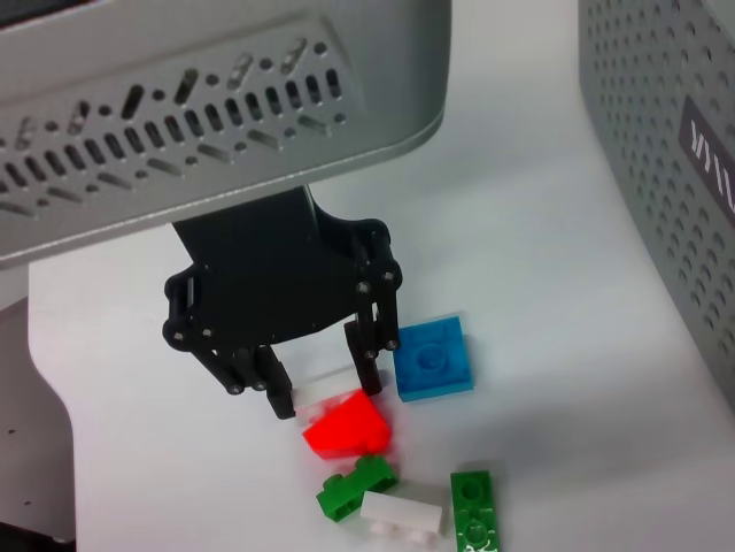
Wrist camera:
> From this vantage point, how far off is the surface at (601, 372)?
Approximately 286 millimeters
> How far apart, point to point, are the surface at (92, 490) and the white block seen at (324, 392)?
Approximately 117 millimeters
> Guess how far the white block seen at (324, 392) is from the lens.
Approximately 299 millimeters
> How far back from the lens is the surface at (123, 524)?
Approximately 306 millimeters
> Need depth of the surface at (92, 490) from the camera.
Approximately 318 millimeters
